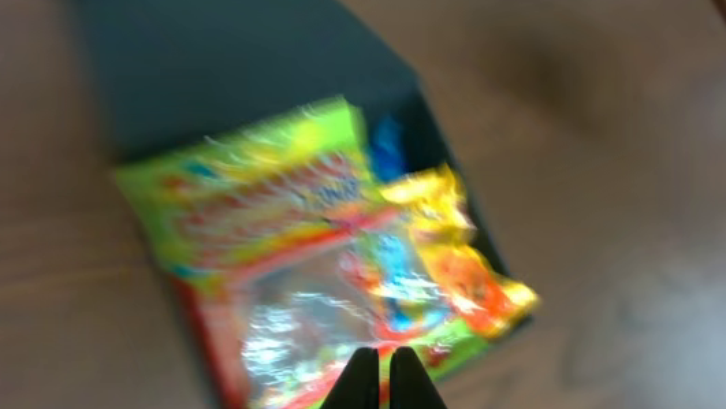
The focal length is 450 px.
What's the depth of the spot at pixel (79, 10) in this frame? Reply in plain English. In this image, the depth of the spot at pixel (79, 10) is roughly 333 millimetres.
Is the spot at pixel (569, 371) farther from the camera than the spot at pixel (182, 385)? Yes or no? Yes
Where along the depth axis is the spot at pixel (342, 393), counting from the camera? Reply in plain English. From where the picture was taken, the spot at pixel (342, 393) is about 71 millimetres away.
